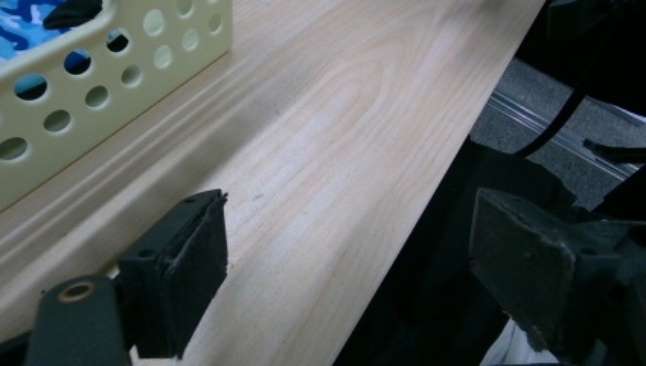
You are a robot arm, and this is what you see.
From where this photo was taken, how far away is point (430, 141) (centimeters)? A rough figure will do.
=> It's 17 cm away.
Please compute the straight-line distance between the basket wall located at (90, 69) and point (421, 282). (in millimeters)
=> I get 249 mm.
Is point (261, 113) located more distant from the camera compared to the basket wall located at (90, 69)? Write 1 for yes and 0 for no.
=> 1
